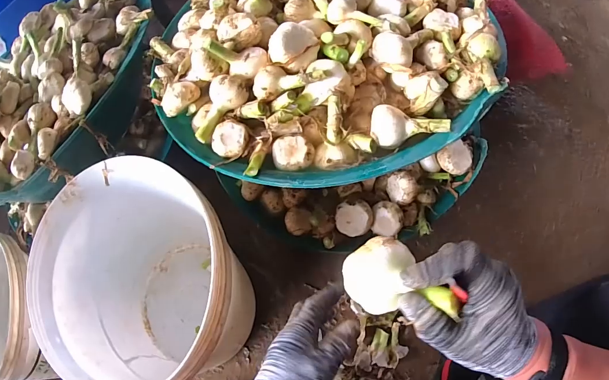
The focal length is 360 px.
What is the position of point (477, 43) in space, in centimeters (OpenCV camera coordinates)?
(22.6, -21.5, 42.7)

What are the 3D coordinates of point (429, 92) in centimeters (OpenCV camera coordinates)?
(14.6, -12.3, 40.5)

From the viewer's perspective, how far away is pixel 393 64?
429 mm

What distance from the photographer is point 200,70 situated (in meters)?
0.440

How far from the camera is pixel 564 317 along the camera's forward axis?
31.8 centimetres

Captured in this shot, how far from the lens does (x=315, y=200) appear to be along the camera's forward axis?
586 millimetres

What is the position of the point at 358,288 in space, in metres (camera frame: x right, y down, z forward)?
(0.043, 0.080, 0.281)

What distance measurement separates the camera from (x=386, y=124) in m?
0.419

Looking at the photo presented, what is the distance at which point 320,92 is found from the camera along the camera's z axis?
434 mm

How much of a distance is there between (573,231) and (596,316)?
1.909ft

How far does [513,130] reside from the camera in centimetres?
84.1

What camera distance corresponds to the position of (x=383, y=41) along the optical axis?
42.5cm

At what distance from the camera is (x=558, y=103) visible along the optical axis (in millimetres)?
893
